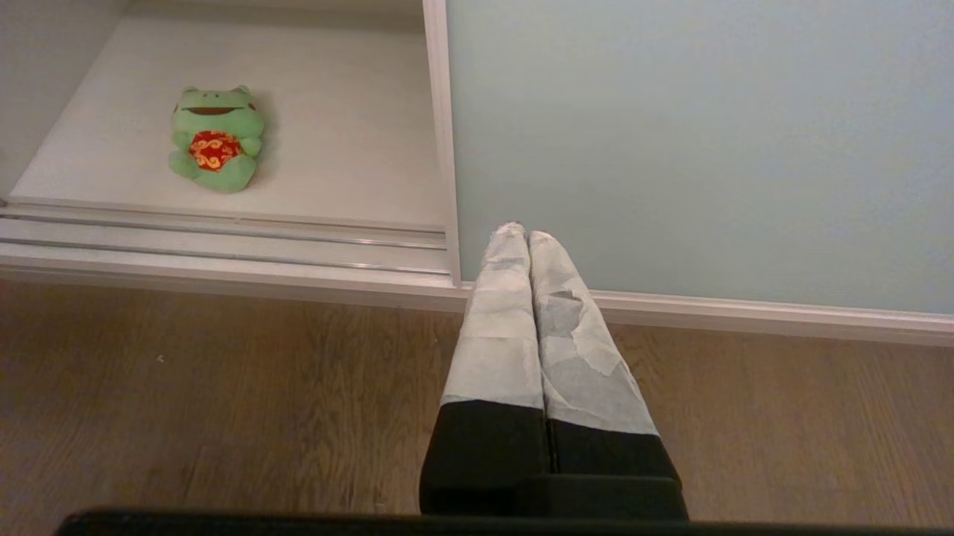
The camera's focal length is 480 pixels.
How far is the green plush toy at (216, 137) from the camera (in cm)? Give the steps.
Actual span: about 15.3 cm
Endpoints: (212, 189), (220, 91)
Span in the image = sqrt((220 - 212)^2 + (189 - 91)^2) = 98 px
Depth = focal length * actual span / span in the image = 480 * 15.3 / 98 = 74.9 cm
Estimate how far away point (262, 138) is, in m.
0.782
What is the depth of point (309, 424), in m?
0.662
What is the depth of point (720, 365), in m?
0.721
